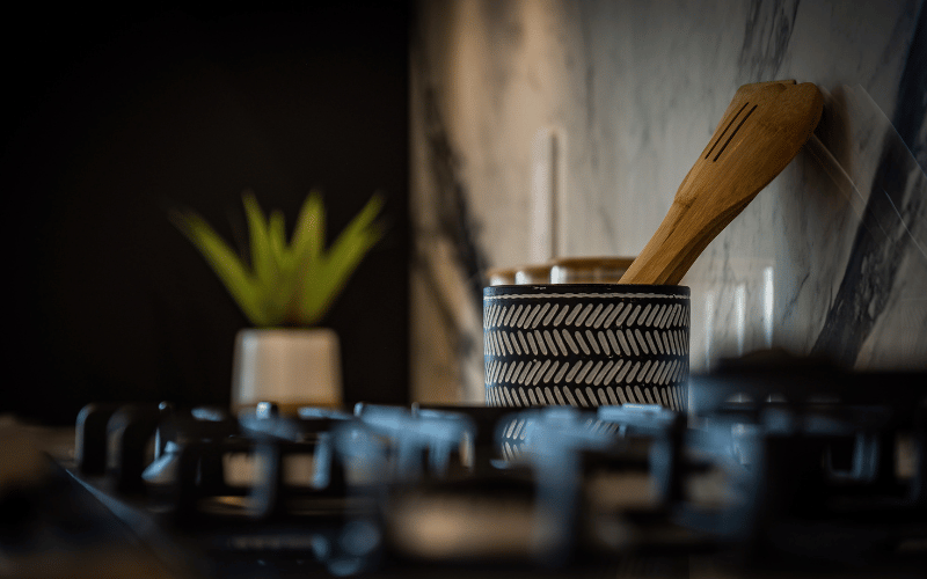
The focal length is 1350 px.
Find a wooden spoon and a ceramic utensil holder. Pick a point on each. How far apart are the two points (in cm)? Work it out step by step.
Wooden spoon: pixel (730, 175), depth ~ 82.0 cm
Ceramic utensil holder: pixel (585, 344), depth ~ 79.4 cm
Offset across the image ~ 13.6 cm
Depth offset = 82.0 - 79.4 = 2.6 cm
Distance = sqrt(offset across the image**2 + depth offset**2) = sqrt(13.6**2 + 2.6**2) = 13.8 cm
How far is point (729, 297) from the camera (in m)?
0.93
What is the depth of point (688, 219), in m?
0.82
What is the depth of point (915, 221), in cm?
77.8
